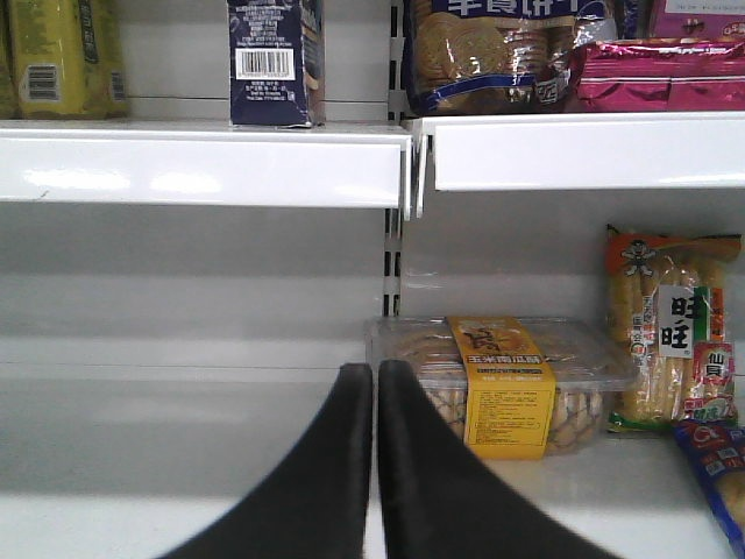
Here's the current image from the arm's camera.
**Question:** Hit the yellow label at (510, 377) from its right side, as seen in the image: would it move toward the picture's middle?
**Answer:** yes

**Question:** To pan the camera from the yellow label at (510, 377) toward the biscuit packet at (666, 280), which way should it turn, right or left?
**Answer:** right

